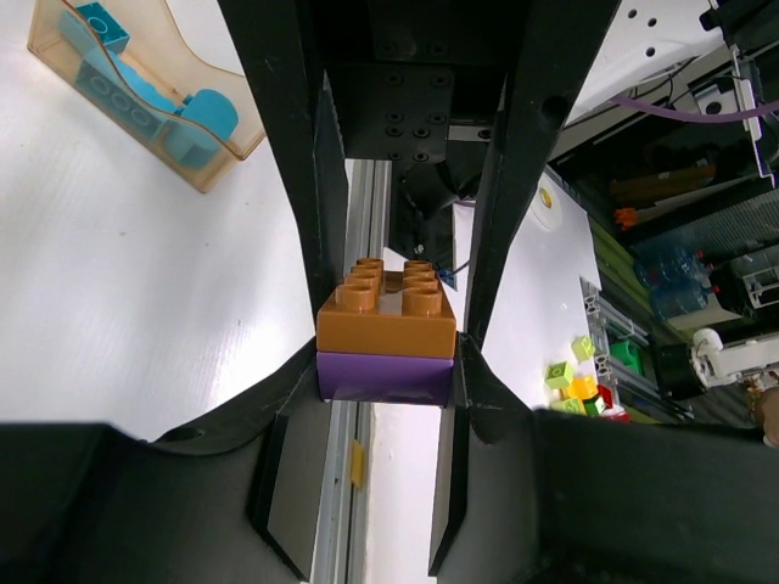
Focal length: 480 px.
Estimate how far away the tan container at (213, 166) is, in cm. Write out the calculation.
Actual size: about 8.8 cm
Opposite edges: (109, 117), (179, 34)
Size in the image = sqrt((179 - 109)^2 + (117 - 34)^2) = 109 px
Distance from the camera = focal length * actual size / size in the image = 480 * 8.8 / 109 = 38.8 cm
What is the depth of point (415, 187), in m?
0.57
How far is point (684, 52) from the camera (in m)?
0.38
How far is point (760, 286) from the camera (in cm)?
404.8
